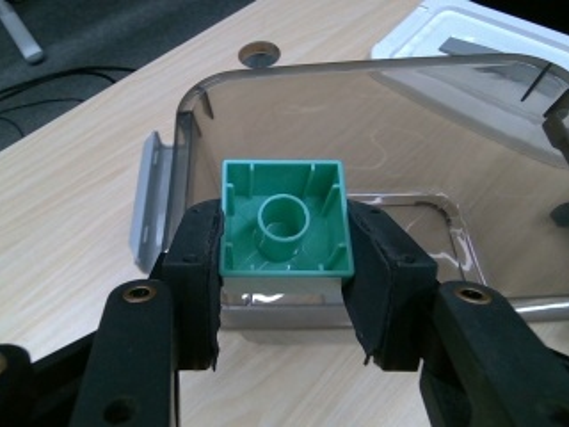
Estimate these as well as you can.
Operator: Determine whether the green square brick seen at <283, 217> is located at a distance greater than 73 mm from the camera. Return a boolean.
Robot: True
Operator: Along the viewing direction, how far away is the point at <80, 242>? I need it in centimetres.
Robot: 32.6
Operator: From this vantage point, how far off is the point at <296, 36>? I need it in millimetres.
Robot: 471
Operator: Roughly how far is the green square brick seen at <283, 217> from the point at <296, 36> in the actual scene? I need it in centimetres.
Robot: 42.2
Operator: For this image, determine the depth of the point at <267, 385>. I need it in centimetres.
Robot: 27.2
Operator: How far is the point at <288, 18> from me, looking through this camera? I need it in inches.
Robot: 19.3
